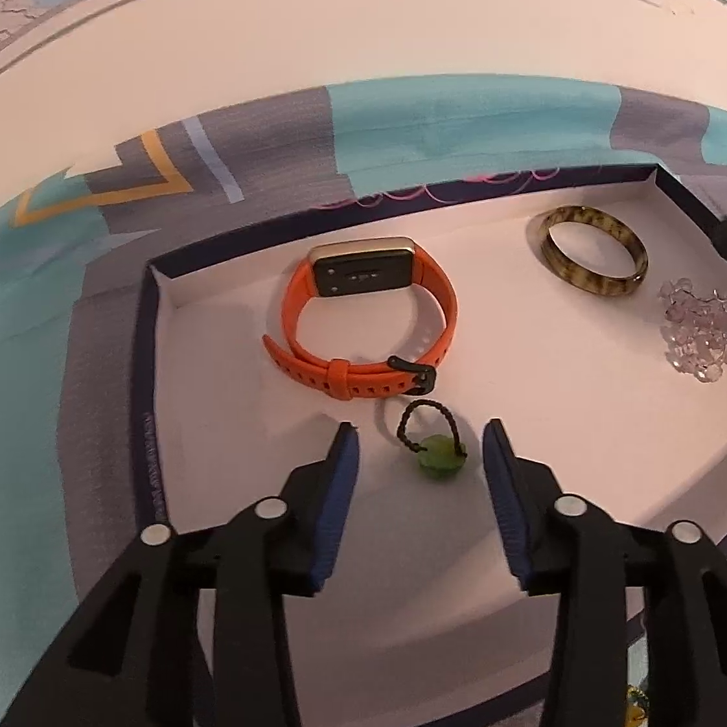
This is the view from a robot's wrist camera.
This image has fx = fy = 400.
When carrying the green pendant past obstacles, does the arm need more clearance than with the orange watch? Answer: no
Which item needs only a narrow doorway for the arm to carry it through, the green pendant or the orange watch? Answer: the green pendant
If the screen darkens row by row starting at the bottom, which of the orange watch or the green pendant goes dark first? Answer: the green pendant
